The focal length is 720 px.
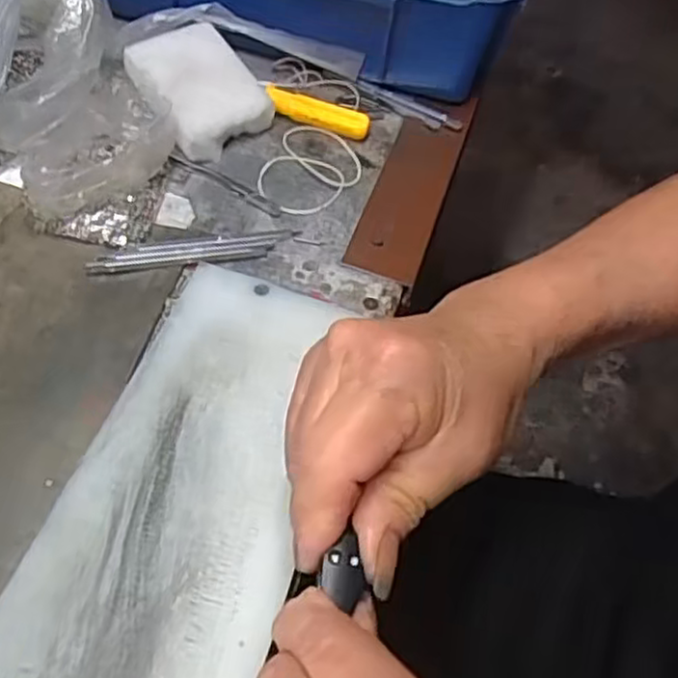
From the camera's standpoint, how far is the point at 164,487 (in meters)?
0.284

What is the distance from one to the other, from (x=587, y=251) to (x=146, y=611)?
21.4cm

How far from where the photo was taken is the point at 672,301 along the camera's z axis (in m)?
0.304

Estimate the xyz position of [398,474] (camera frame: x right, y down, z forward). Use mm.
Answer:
(18, 42, 232)

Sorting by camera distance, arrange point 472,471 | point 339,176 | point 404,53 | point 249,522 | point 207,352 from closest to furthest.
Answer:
point 472,471
point 249,522
point 207,352
point 339,176
point 404,53

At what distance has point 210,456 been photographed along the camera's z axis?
294mm

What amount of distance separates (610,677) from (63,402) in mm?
241

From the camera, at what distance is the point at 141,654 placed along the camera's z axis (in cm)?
24.9

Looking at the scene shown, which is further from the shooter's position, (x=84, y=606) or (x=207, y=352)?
(x=207, y=352)

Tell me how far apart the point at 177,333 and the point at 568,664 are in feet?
0.676

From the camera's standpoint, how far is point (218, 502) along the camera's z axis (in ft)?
0.928

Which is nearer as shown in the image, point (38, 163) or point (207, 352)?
point (207, 352)

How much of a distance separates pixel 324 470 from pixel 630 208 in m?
0.191

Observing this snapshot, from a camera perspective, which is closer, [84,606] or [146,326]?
[84,606]

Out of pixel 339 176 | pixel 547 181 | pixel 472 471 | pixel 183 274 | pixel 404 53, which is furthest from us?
pixel 547 181

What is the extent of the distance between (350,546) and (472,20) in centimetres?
33.6

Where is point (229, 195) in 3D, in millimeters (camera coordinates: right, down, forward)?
(-62, -80, 393)

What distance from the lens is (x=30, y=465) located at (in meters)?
0.290

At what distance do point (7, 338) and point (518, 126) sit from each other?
1253mm

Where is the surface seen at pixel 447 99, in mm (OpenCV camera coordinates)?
(69, -153, 458)

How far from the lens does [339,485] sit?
0.214m

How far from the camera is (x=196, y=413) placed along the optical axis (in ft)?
1.001

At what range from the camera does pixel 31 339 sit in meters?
0.323
